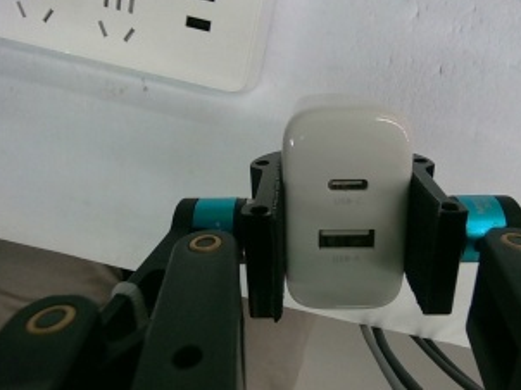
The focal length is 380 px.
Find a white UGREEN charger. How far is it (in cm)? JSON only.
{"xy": [345, 152], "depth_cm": 9.5}
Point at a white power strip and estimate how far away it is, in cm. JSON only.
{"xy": [173, 26], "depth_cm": 18.3}
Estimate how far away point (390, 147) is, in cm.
9.4
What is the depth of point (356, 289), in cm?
10.6
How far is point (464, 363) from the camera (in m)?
0.937
